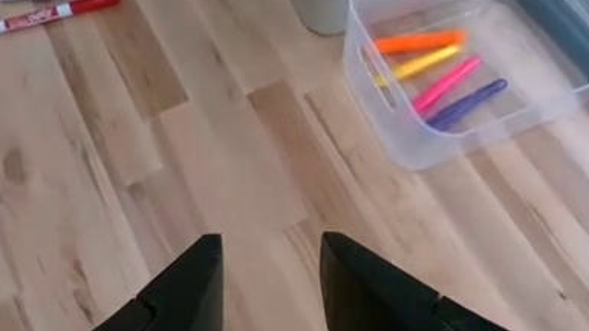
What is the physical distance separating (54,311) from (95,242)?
5.7 cm

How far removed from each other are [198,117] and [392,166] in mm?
164

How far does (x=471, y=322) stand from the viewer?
70mm

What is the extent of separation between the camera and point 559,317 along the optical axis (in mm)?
383

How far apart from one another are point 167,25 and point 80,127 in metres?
0.12

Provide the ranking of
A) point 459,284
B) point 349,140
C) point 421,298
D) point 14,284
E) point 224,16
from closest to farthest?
point 421,298 < point 14,284 < point 459,284 < point 349,140 < point 224,16

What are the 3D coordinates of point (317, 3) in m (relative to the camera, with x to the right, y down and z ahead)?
(0.017, -0.134, 0.417)

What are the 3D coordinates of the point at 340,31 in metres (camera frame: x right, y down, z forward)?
(0.039, -0.120, 0.453)

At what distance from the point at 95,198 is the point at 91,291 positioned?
7.3 cm

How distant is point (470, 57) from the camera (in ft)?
1.51

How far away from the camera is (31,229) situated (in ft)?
1.18

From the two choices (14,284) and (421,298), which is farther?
(14,284)

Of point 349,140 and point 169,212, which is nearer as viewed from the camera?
point 169,212

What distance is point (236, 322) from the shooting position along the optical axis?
0.35 m

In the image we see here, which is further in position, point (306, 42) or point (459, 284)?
point (306, 42)

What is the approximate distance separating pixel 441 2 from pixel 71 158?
0.35m

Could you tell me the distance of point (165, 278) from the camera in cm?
8.0

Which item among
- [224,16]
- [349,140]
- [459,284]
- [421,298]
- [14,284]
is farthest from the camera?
[224,16]

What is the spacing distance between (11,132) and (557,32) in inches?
18.94

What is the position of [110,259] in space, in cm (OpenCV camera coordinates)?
(-13.8, 7.1, 35.8)

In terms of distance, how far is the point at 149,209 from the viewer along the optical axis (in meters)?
0.38

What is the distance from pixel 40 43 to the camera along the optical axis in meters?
0.42

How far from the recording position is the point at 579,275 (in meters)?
0.40
